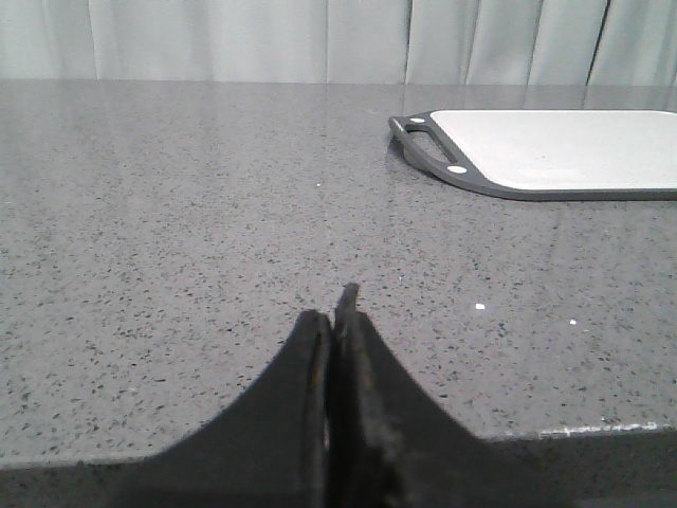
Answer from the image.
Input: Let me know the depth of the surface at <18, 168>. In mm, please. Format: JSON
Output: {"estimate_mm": 409}
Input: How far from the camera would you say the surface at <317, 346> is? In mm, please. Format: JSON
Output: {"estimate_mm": 105}
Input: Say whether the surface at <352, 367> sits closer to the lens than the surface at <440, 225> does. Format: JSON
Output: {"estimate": true}
